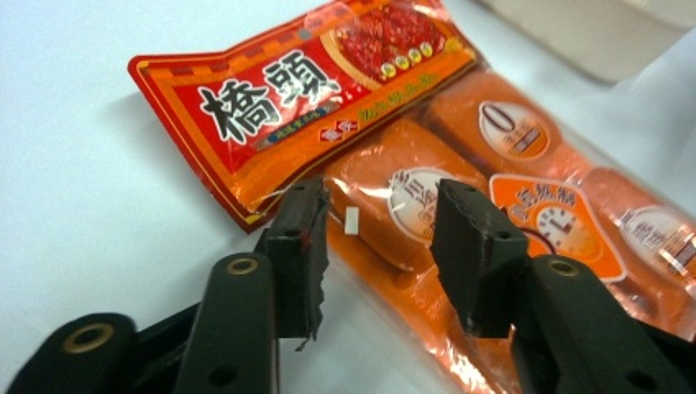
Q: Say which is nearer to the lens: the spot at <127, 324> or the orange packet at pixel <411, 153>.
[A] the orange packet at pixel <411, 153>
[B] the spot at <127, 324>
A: B
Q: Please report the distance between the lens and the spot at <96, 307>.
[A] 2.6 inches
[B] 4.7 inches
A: B
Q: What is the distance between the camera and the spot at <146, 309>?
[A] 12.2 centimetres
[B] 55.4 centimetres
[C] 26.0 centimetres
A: A
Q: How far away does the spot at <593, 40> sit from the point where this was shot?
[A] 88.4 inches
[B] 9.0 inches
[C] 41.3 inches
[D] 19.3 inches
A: B
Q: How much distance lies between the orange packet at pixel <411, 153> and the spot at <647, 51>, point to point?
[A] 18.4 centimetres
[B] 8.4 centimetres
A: A
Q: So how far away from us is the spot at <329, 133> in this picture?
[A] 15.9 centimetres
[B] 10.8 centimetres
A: A
